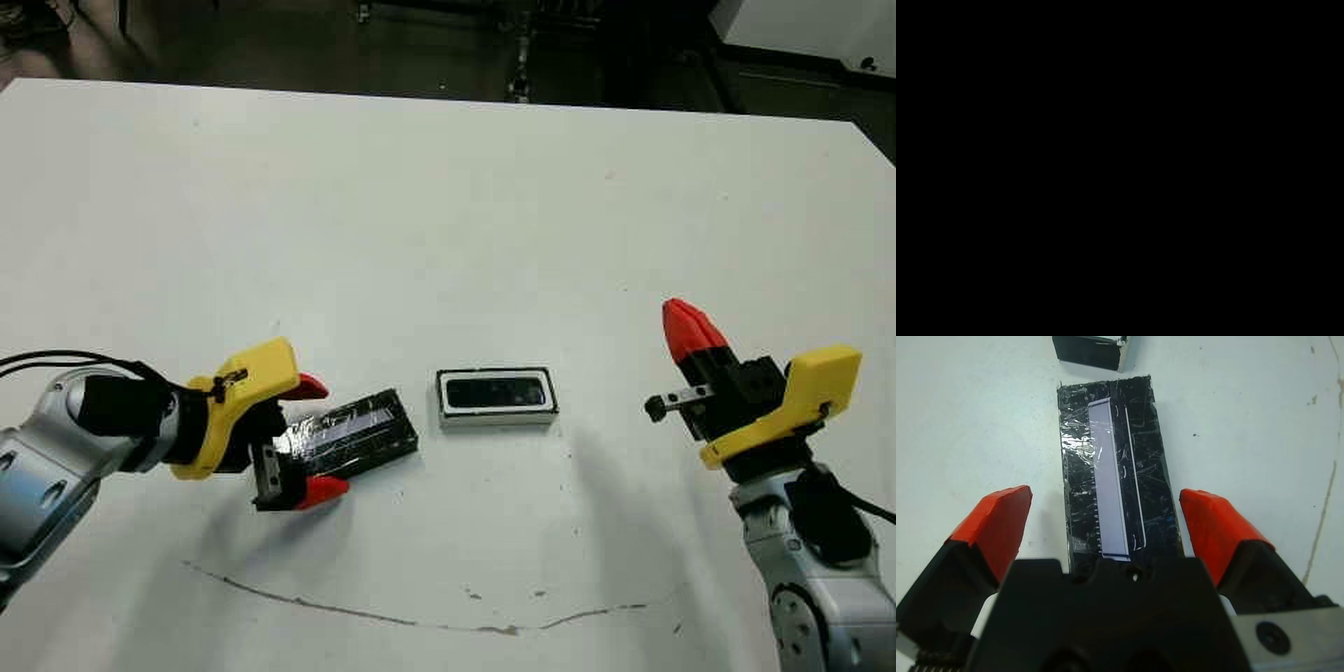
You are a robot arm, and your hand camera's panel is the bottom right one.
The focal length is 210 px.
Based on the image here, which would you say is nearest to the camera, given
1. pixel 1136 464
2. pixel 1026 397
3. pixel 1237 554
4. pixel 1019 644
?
pixel 1019 644

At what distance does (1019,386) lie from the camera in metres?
0.150

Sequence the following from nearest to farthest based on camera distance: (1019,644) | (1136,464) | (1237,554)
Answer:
1. (1019,644)
2. (1237,554)
3. (1136,464)

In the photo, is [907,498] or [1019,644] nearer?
[1019,644]

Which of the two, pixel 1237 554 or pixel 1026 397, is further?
pixel 1026 397

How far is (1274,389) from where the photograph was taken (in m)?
0.144

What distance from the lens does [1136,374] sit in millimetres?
150

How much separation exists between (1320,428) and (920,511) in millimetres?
270

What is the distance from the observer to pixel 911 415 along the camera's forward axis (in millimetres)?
148

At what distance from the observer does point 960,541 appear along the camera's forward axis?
71 mm

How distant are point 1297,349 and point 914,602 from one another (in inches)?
10.41

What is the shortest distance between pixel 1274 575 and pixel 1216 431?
106mm

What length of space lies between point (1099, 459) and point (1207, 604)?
81mm

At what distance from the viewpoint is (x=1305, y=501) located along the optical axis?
0.128 metres

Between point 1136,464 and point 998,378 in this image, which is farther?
point 998,378

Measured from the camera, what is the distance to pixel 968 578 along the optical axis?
75mm

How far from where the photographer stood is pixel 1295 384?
0.145 m

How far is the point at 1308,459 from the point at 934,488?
243 millimetres

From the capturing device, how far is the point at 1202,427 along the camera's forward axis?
0.459 feet

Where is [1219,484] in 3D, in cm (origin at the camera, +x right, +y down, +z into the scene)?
(7.0, -1.7, 13.1)

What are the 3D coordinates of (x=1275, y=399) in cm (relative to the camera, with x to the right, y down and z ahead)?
(11.7, -7.7, 14.3)

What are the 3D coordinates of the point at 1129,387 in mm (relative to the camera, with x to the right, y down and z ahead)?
(13, -70, 117)

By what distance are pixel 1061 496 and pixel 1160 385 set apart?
0.104 meters
